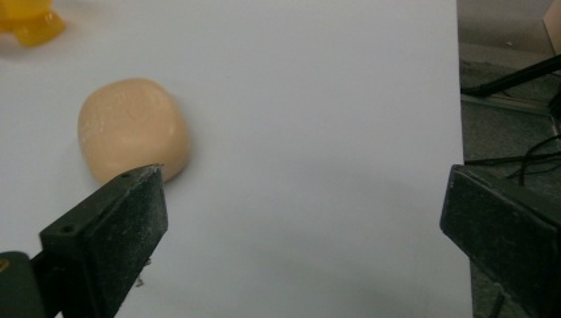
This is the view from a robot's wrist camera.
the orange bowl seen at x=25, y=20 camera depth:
26.1 centimetres
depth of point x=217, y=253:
13.1 centimetres
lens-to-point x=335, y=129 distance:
17.8 centimetres
